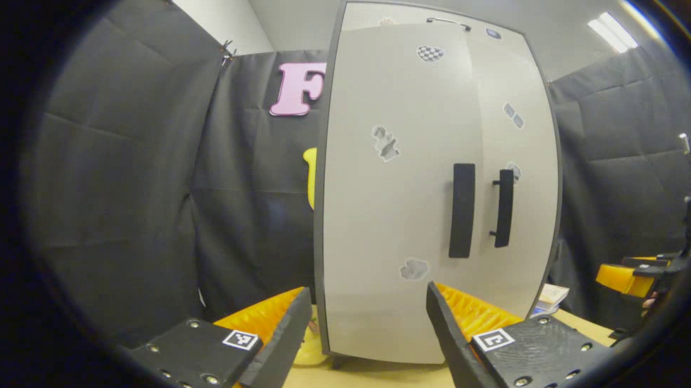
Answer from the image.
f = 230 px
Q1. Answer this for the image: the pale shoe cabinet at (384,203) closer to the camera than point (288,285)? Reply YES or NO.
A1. YES.

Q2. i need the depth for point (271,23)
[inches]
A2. 66.5 in.

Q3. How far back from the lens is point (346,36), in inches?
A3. 15.1 in.

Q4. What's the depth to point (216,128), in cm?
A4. 86.7 cm.

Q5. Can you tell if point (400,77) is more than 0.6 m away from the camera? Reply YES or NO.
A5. NO.

